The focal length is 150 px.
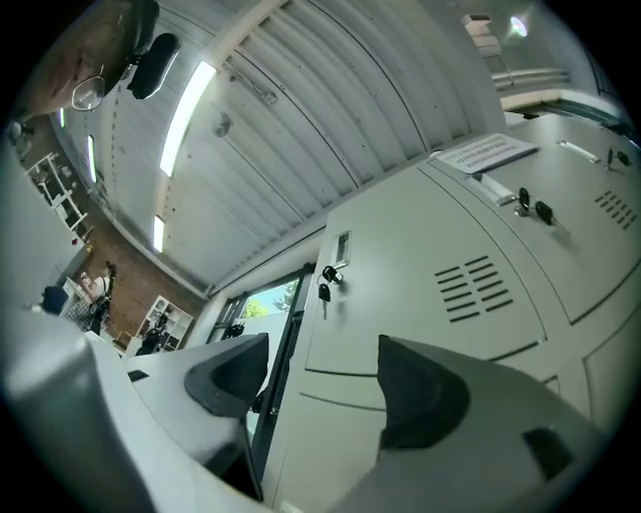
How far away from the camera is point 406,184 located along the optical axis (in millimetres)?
301

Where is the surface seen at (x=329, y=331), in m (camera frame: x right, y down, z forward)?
(0.014, 0.097, 0.200)

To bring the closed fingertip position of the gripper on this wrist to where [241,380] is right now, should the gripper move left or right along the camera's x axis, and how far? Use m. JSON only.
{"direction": "left", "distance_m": 0.031}

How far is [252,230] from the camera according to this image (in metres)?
2.057

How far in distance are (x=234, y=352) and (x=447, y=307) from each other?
178 mm

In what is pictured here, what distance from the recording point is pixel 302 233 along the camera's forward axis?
1.697 meters

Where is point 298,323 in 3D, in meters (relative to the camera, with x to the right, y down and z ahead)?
(-0.183, 0.558, 1.314)

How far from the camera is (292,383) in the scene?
0.573 ft

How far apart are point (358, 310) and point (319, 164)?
1482mm

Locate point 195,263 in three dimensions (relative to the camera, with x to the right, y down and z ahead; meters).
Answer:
(-2.939, 0.036, 3.044)

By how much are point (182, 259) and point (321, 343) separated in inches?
175.98

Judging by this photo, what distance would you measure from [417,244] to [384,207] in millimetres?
143

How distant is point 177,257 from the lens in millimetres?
3052

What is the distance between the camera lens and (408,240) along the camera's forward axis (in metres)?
0.208

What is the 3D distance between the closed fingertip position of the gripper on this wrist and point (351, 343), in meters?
0.088

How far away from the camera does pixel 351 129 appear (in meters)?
1.032

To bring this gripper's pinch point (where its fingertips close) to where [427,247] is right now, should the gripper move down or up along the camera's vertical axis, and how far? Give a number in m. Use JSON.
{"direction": "up", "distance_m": 0.071}

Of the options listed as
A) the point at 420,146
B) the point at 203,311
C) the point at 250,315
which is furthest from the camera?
the point at 203,311

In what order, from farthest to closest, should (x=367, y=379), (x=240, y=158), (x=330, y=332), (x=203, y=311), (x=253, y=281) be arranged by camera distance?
(x=203, y=311)
(x=253, y=281)
(x=240, y=158)
(x=330, y=332)
(x=367, y=379)

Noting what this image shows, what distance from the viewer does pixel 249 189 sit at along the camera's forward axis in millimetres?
1592

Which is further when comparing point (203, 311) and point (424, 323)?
point (203, 311)

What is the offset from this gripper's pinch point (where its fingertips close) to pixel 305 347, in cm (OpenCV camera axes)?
(-1.2, 7.3, 10.0)

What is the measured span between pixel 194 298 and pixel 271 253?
3396 mm

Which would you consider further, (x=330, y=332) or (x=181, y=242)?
(x=181, y=242)

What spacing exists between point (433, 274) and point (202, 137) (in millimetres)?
2208

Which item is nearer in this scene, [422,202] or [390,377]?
[390,377]

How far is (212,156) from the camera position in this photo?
131.3 centimetres
